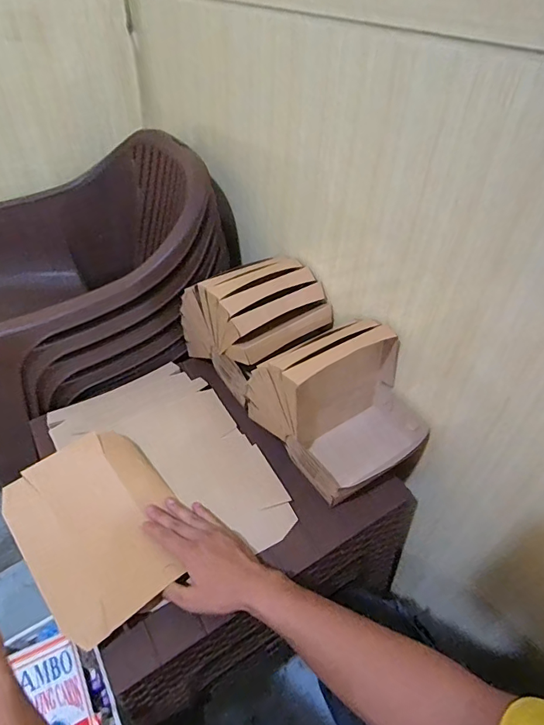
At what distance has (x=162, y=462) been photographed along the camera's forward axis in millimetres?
665

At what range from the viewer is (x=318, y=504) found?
24.28 inches

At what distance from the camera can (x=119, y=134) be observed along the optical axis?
1.190 m

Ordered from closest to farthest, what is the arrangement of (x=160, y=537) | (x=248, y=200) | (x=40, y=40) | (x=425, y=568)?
1. (x=160, y=537)
2. (x=425, y=568)
3. (x=248, y=200)
4. (x=40, y=40)

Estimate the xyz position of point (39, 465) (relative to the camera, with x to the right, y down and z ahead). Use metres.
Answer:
(-0.320, 0.142, 0.601)

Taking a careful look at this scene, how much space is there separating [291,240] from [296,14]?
0.314m

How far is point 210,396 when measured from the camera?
76.5 cm

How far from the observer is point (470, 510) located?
2.086ft

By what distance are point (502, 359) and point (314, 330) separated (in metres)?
0.312

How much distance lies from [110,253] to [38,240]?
171mm

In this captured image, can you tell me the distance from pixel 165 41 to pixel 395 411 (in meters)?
0.872

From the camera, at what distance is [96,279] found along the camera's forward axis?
1.154 m

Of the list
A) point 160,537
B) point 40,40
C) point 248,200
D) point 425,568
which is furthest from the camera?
point 40,40

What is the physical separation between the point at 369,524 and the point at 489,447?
19.4 cm

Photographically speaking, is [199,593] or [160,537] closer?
[199,593]

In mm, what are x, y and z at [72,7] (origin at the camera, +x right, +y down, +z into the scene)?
(-461, -821, 1011)

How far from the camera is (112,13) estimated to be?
3.399 feet

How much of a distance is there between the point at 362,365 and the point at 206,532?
13.12 inches

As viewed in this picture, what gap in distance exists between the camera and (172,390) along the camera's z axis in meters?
0.778

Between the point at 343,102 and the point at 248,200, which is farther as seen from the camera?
the point at 248,200

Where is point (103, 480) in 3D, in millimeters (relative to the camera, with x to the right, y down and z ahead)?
(-235, 164, 607)

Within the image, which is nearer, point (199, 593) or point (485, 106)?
point (485, 106)

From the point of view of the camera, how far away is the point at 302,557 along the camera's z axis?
57.6cm
